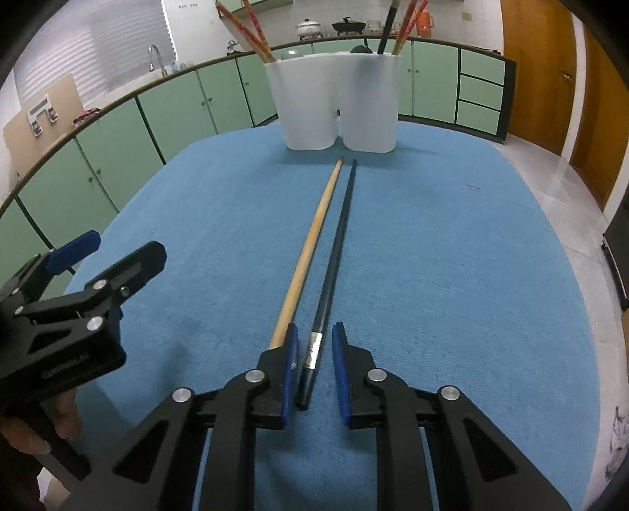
Tell me: the blue mat seen at (x=451, y=275) or the black chopstick seen at (x=337, y=244), which is nearer the camera? Answer in a sentence.
The closer one is the blue mat.
depth of pixel (x=391, y=419)
Answer in a sentence.
That's 0.057 metres.
Quick one: depth of the white two-part utensil holder seen at (x=334, y=105)? Answer in a sentence.
The white two-part utensil holder seen at (x=334, y=105) sits about 0.234 metres away.
Determine the distance from the wooden chopstick seen at (x=310, y=244) to the white two-part utensil holder seen at (x=334, y=105). Answer in a sentence.
I get 0.184 metres.
